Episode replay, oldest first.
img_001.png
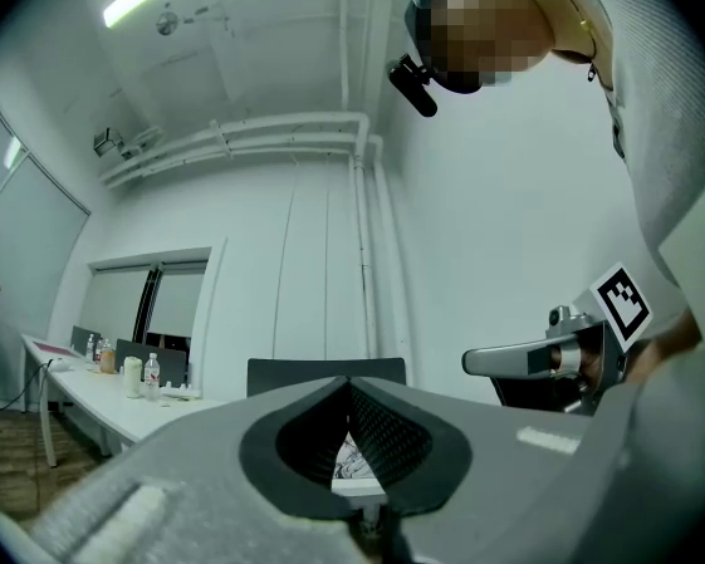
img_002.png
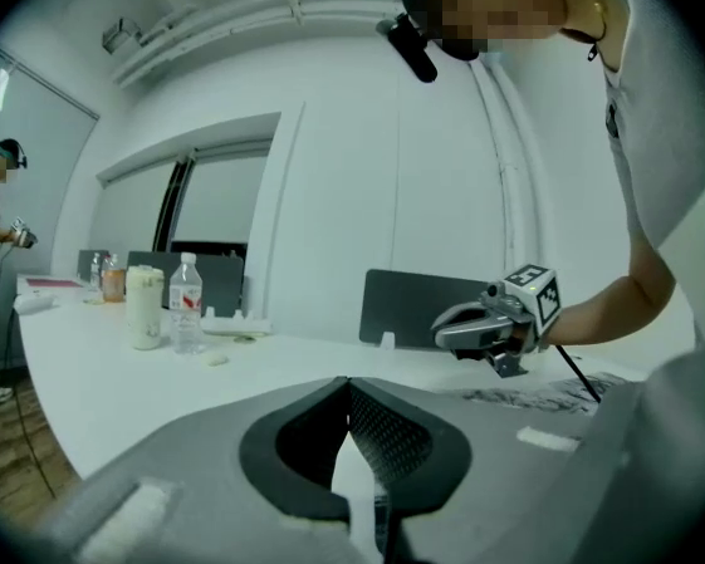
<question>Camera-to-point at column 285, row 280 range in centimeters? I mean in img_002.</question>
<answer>approximately 70.4 cm</answer>
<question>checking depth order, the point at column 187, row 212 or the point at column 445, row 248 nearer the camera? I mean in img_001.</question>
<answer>the point at column 445, row 248</answer>
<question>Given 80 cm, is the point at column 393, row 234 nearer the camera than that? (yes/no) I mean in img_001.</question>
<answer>no</answer>
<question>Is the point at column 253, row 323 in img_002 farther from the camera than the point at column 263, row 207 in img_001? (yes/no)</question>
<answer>no</answer>
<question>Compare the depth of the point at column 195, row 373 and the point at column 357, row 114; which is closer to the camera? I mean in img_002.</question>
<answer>the point at column 195, row 373</answer>
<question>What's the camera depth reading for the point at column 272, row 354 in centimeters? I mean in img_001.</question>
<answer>approximately 99.0 cm</answer>
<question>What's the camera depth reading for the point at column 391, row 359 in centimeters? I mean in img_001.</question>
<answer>approximately 88.7 cm</answer>
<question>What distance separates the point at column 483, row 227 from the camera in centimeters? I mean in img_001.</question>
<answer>approximately 74.9 cm</answer>
